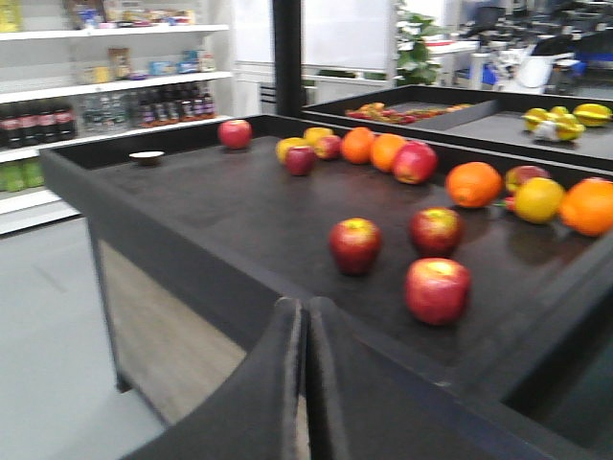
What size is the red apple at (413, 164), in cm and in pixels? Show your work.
Actual size ≈ 9.6 cm
Opposite edges: (405, 182), (424, 144)
Apparent size = sqrt((424 - 405)^2 + (182 - 144)^2) = 42 px
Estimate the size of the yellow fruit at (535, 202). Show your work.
Actual size ≈ 8.0 cm
Opposite edges: (528, 220), (546, 178)
Apparent size = sqrt((546 - 528)^2 + (220 - 178)^2) = 46 px
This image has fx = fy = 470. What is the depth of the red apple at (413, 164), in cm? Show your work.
Distance from the camera = focal length * actual size / apparent size = 470 * 9.6 / 42 = 107.4 cm
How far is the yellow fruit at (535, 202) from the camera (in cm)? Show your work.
Distance from the camera = focal length * actual size / apparent size = 470 * 8.0 / 46 = 81.7 cm
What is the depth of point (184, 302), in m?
0.89
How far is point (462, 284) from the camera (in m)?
0.56
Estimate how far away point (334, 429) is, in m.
0.07
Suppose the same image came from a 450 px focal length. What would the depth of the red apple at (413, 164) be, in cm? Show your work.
Distance from the camera = focal length * actual size / apparent size = 450 * 9.6 / 42 = 102.9 cm
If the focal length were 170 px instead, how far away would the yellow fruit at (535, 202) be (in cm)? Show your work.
Distance from the camera = focal length * actual size / apparent size = 170 * 8.0 / 46 = 29.6 cm
